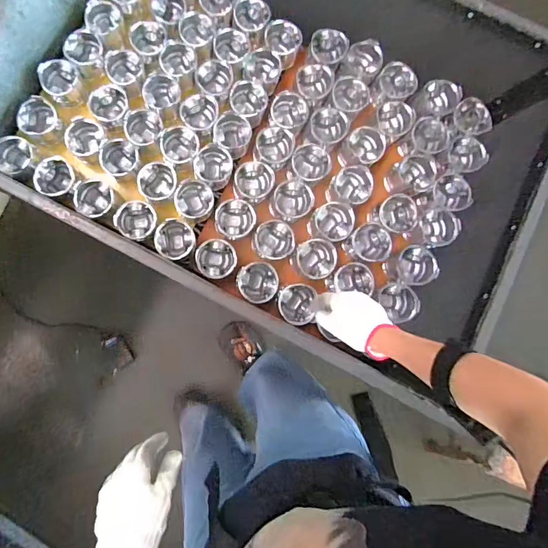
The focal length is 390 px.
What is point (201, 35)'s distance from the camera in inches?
35.30

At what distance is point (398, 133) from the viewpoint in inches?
38.19

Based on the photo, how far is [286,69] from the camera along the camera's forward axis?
3.242ft

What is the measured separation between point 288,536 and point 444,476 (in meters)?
0.750

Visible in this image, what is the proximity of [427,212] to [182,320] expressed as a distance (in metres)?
0.771

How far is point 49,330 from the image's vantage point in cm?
124.0

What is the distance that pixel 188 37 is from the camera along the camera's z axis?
89.9 centimetres

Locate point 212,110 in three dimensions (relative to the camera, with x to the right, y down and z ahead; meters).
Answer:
(-0.148, -0.394, 0.893)

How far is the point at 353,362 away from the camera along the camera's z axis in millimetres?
727

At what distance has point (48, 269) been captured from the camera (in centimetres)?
122.5

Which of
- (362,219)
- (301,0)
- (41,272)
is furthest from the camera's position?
(41,272)

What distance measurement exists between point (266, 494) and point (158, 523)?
0.123 meters

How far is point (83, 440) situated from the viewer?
1261 millimetres

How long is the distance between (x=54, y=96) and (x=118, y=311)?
2.223 feet

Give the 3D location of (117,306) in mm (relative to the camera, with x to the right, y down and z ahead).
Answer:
(-507, 101, 1236)

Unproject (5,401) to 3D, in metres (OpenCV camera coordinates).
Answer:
(-0.857, 0.404, 1.209)

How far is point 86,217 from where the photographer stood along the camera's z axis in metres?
0.813

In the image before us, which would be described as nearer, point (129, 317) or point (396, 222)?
point (396, 222)

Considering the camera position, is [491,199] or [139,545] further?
[491,199]

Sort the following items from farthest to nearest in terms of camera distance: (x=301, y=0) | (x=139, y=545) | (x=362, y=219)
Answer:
(x=362, y=219) → (x=301, y=0) → (x=139, y=545)

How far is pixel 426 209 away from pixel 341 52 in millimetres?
438

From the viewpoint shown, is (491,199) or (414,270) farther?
(414,270)

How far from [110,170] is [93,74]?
0.902ft
